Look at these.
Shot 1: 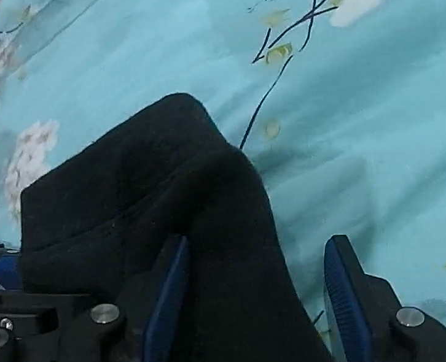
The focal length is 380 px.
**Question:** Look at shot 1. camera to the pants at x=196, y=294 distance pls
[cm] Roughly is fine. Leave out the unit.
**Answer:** 11

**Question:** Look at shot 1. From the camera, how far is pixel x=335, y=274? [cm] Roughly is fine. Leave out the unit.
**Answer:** 10

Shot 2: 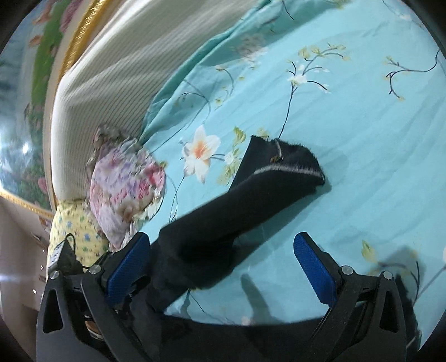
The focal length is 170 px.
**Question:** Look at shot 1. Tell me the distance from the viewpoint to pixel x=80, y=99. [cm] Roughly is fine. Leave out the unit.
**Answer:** 22

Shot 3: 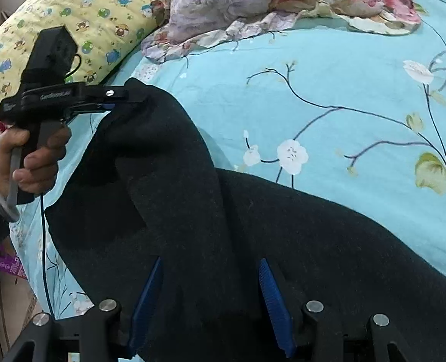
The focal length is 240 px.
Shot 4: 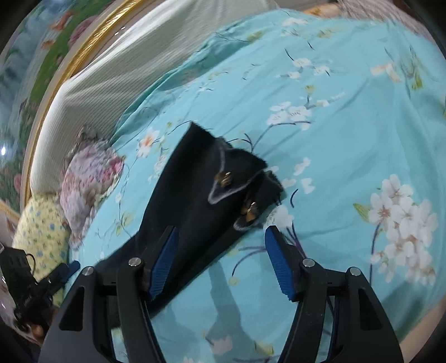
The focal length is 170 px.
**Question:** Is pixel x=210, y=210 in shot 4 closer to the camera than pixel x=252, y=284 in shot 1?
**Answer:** no

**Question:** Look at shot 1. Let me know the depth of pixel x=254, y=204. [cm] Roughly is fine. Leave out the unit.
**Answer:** 12

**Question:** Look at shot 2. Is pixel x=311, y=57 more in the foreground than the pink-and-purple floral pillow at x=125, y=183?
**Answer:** yes

